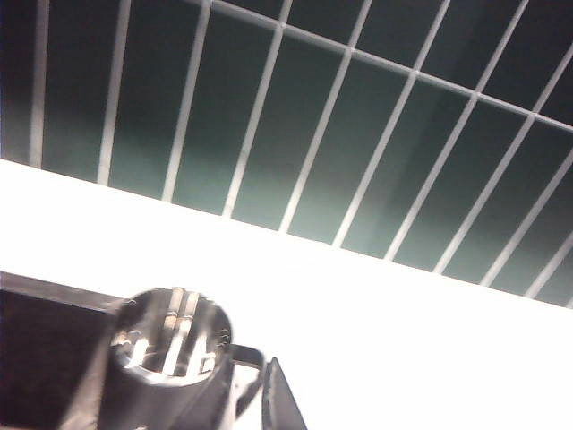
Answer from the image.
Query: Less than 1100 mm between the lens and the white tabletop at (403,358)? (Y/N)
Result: Y
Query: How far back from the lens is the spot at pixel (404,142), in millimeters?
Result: It's about 481 mm away.
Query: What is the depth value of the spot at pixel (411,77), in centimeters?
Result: Looks like 44.6 cm.
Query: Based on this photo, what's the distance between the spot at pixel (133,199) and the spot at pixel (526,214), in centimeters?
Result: Best guess: 50.2 cm.
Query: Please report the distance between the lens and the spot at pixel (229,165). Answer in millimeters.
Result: Close to 488 mm.
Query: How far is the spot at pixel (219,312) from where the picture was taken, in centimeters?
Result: It's roughly 31.6 cm from the lens.
